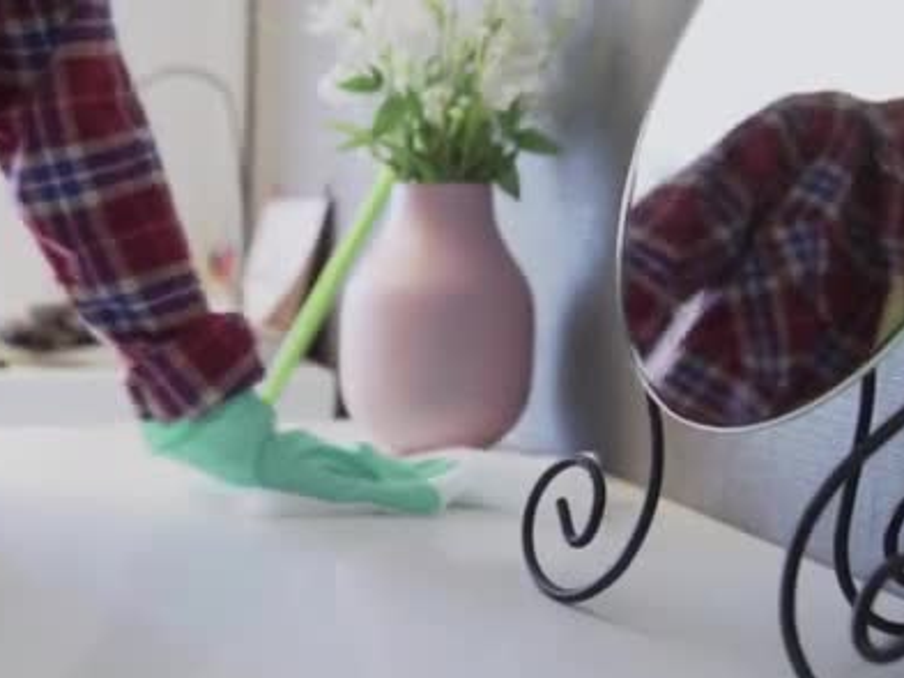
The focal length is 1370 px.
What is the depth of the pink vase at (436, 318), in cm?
101.5
